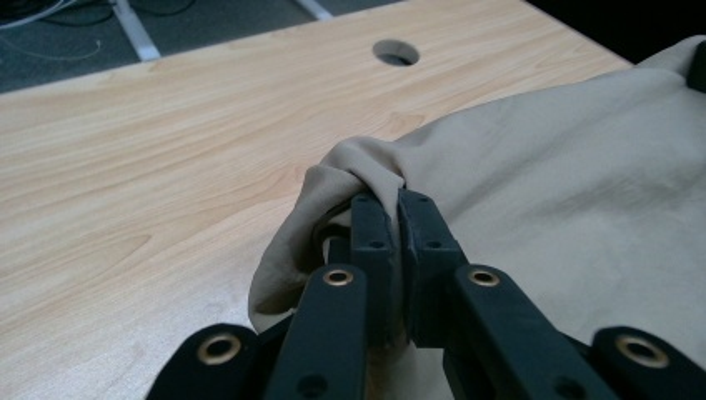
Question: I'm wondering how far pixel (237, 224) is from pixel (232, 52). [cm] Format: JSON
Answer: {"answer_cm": 19.6}

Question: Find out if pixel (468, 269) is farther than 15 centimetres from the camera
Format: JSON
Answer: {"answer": false}

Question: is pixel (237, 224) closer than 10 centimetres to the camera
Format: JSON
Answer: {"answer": false}

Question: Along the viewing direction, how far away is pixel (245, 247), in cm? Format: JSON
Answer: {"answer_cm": 22.3}

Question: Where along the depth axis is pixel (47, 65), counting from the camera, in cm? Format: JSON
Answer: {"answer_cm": 125.9}

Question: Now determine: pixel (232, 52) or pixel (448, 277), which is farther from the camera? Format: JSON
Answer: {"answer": "pixel (232, 52)"}

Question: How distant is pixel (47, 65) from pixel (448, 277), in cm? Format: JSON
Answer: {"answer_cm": 168.4}

